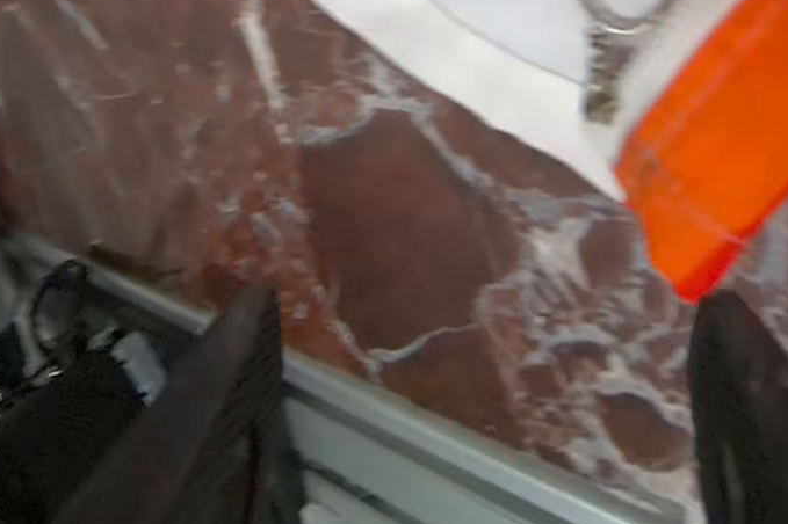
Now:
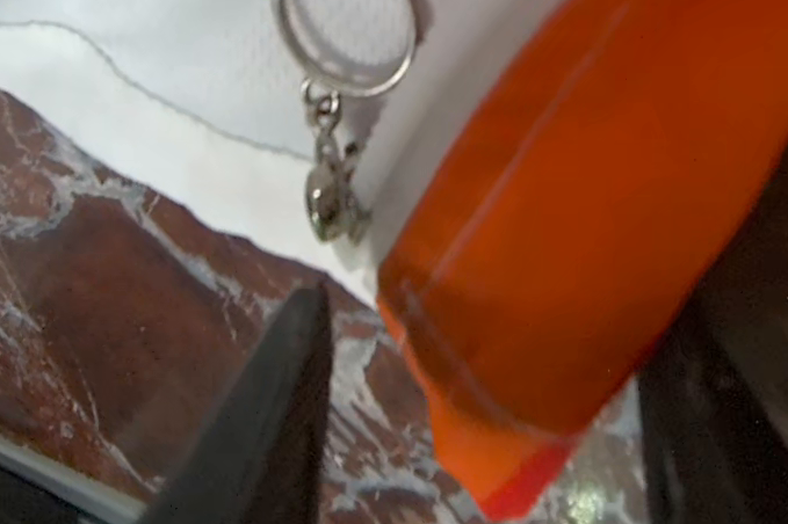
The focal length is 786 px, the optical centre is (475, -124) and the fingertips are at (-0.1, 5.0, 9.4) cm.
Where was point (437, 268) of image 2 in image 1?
[664, 145]
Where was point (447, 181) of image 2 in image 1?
[675, 92]
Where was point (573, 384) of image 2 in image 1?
[748, 205]
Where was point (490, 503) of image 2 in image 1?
[684, 287]
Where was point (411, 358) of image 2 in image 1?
[630, 213]
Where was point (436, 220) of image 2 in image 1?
[665, 117]
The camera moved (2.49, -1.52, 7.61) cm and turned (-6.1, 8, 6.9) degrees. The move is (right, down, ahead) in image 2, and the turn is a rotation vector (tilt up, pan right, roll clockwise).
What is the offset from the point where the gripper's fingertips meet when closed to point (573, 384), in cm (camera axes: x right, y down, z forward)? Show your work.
Same point in image 1: (748, 205)
Lens distortion: small
With the camera's turn undone = (748, 205) rotated by (6.1, -8, -6.9) degrees = (652, 74)
Disparity in y = 74 − 384 = -310 px
Pixels from centre = 74 − (-124) = 198 px
Depth = (focal length × move down − pixels from centre × move ahead) ÷ disparity = (786 × (-1.52) − 198 × 7.61) ÷ (-310) = (-1194.72 − 1506.78) ÷ (-310) = -2701.5 ÷ (-310) = 8.7 cm
Right of the camera ≈ 1.1 cm
Down from the camera ≈ 5.3 cm
From the fingertips = (right, down, depth) − fingertips = (1.1, 5.3, 8.7) − (-0.1, 5.0, 9.4) = (1.2, 0.3, -0.7) cm
Between the fingers? yes
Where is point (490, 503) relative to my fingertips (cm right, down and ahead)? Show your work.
Same point in image 1: (684, 287)
Lens distortion: small
With the camera's turn undone = (684, 287) rotated by (6.1, -8, -6.9) degrees = (602, 156)
Disparity in y = 156 − 503 = -347 px
Pixels from centre = 156 − (-124) = 280 px
Depth = (focal length × move down − pixels from centre × move ahead) ÷ disparity = (786 × (-1.52) − 280 × 7.61) ÷ (-347) = (-1194.72 − 2130.8) ÷ (-347) = -3325.52 ÷ (-347) = 9.6 cm
Right of the camera ≈ 0.2 cm
Down from the camera ≈ 7.2 cm
From the fingertips = (right, down, depth) − fingertips = (0.2, 7.2, 9.6) − (-0.1, 5.0, 9.4) = (0.3, 2.2, 0.2) cm
Between the fingers? no
